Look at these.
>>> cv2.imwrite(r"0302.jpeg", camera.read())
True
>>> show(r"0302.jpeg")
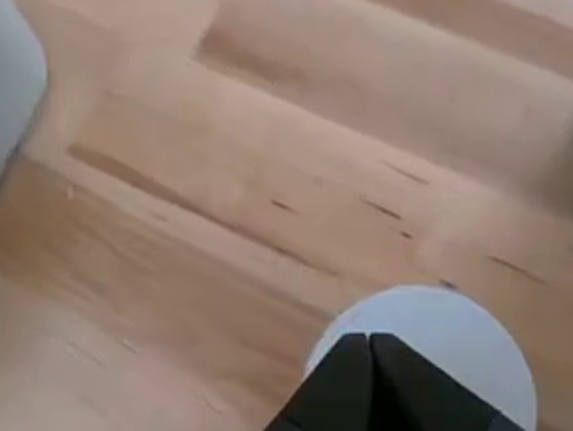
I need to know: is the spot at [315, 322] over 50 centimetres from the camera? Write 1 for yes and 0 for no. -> 0
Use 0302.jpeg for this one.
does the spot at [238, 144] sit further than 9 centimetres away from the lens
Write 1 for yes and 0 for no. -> 1
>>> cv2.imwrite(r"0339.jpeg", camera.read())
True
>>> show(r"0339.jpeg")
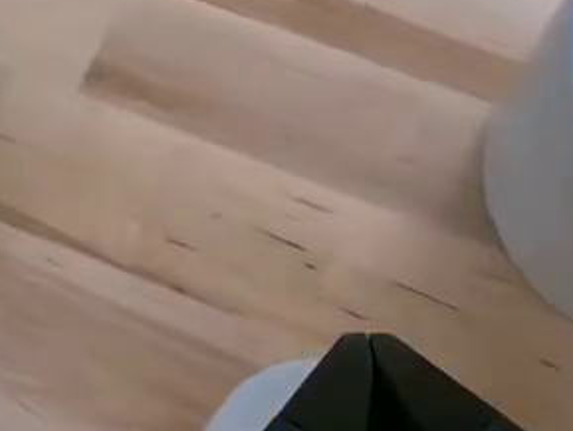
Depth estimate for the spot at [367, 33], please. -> Approx. 20.7 centimetres.
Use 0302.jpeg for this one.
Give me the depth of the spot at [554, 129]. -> Approx. 19.8 centimetres.
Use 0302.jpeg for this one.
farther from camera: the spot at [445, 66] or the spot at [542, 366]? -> The spot at [445, 66].
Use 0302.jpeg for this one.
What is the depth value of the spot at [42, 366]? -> Approx. 19.7 centimetres.
